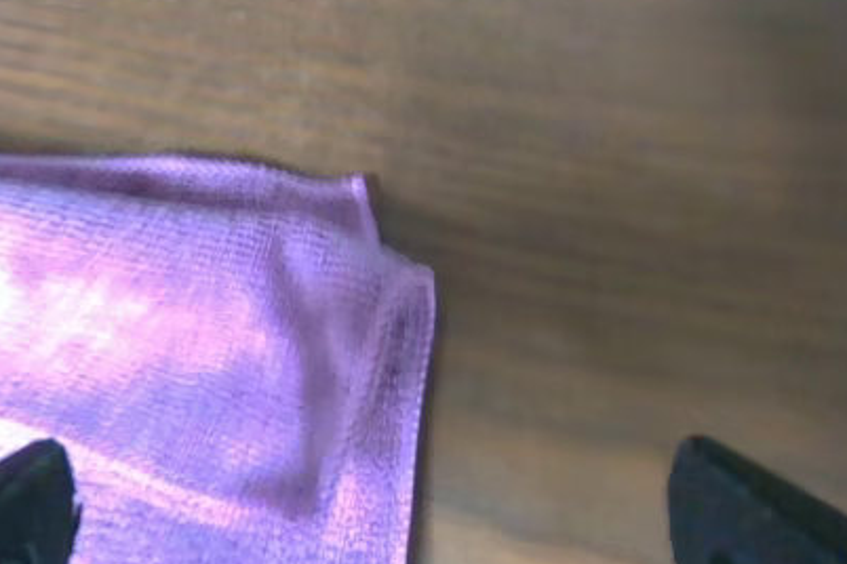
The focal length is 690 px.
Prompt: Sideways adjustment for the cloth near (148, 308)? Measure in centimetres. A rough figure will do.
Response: 5 cm to the left

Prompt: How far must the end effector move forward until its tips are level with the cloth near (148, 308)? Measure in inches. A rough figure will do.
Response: 3 in

